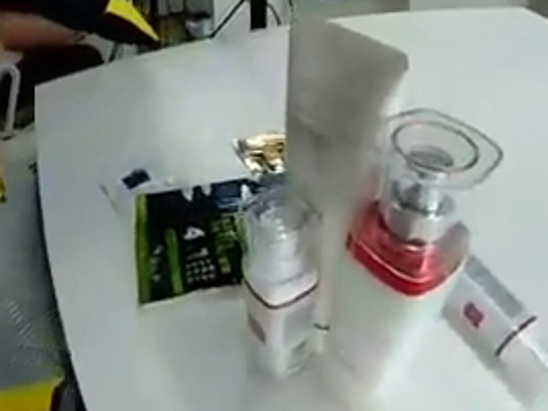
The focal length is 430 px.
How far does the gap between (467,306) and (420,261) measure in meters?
0.145

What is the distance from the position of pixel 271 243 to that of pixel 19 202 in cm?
30.2

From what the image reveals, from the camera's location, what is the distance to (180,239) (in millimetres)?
315

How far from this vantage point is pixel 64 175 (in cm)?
38.1

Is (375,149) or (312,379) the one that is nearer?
(375,149)

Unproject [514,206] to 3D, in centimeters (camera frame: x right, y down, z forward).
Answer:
(21.4, 0.2, 34.2)

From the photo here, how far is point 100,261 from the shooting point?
30.3cm

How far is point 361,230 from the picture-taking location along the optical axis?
148 millimetres

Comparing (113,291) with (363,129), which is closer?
(363,129)

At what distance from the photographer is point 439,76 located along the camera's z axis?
0.542 meters

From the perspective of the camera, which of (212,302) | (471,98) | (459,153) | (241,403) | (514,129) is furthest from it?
(471,98)

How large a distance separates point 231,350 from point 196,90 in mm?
346

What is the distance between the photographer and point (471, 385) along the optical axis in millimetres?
223

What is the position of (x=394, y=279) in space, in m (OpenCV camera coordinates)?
(0.040, 0.025, 0.138)

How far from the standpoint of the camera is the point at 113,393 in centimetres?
22.5

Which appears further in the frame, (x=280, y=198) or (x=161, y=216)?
(x=161, y=216)

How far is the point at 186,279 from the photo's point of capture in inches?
11.31

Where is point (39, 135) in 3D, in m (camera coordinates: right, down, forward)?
(-0.272, -0.078, 0.439)

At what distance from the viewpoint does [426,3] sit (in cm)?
270.8

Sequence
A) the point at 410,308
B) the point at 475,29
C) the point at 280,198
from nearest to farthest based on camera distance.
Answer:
1. the point at 410,308
2. the point at 280,198
3. the point at 475,29

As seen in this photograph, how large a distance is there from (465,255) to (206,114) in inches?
14.23

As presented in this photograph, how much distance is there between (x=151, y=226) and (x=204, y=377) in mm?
134

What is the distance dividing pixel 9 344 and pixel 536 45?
0.922m
